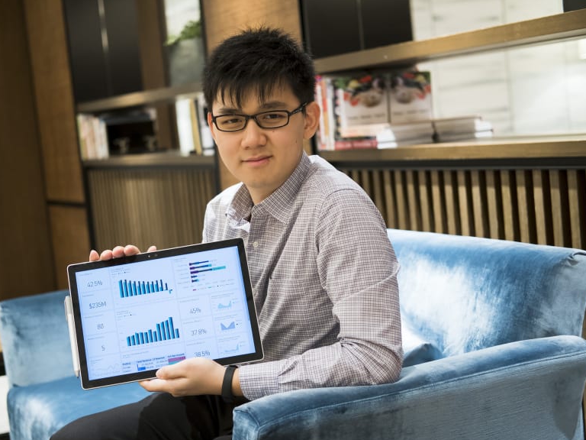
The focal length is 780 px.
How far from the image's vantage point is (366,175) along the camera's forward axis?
294 centimetres

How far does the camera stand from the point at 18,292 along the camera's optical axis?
253 inches

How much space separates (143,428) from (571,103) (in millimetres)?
3799

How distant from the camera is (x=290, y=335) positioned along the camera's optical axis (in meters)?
1.52

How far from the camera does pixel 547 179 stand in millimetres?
2196

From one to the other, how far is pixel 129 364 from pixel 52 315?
112 centimetres

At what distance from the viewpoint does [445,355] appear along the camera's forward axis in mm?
1726

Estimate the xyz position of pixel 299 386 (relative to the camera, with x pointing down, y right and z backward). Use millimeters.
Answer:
(285, 11, -1339)

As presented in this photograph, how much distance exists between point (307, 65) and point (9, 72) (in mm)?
5395

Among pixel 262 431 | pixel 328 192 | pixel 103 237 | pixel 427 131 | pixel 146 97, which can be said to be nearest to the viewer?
pixel 262 431

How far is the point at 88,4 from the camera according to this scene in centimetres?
556

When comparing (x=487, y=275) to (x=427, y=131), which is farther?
(x=427, y=131)

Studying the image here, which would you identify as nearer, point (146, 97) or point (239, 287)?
point (239, 287)

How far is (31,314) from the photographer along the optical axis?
246 centimetres

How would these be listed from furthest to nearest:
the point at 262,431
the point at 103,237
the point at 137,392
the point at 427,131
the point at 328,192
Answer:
the point at 103,237, the point at 427,131, the point at 137,392, the point at 328,192, the point at 262,431

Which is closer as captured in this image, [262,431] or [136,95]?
[262,431]

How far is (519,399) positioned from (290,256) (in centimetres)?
49

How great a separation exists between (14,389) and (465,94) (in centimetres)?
323

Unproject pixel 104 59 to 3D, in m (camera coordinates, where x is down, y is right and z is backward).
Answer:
(-1.13, -1.34, -5.53)

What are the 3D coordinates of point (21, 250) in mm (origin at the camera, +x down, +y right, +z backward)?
(255, -2242, -6426)

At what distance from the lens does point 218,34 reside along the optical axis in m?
3.79

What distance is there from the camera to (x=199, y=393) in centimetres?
138

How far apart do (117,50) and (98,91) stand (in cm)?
34
